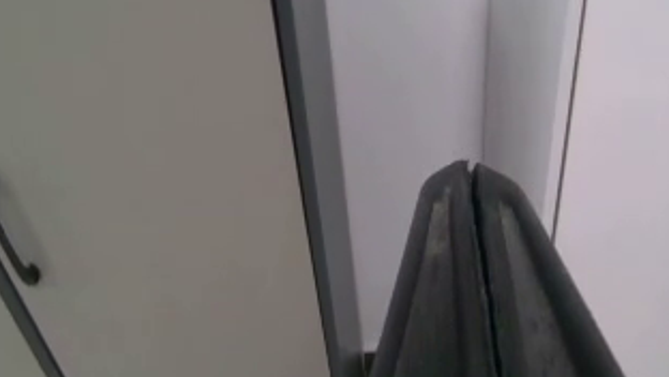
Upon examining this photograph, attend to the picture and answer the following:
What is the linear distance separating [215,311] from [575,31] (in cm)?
35.3

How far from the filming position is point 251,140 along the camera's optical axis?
48.4cm

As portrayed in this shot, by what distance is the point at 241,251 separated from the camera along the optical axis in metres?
0.545

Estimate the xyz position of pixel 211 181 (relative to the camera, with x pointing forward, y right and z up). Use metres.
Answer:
(0.504, -0.084, 0.005)

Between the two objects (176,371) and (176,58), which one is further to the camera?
(176,371)

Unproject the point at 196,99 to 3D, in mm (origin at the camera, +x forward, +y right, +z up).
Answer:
(465, -87, 56)

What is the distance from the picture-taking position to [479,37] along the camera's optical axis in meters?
0.729

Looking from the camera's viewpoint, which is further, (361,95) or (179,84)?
(361,95)

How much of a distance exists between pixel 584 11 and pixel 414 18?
0.322 metres

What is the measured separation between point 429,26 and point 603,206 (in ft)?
1.000

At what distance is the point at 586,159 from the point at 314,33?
0.223 metres

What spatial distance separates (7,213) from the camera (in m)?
0.522

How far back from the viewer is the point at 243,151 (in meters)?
0.489

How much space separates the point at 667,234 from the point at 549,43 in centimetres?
18.5

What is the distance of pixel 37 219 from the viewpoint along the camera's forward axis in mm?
526

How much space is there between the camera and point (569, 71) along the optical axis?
44.2 centimetres

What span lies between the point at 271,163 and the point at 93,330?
0.741 feet

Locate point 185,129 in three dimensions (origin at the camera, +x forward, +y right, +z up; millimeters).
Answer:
(478, -96, 38)

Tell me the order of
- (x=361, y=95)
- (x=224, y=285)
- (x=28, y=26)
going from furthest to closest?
(x=361, y=95) → (x=224, y=285) → (x=28, y=26)

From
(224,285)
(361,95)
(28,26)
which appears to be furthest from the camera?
(361,95)

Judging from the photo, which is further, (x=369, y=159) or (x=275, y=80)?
(x=369, y=159)

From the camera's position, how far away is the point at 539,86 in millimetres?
498

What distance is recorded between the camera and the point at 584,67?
43.9 centimetres
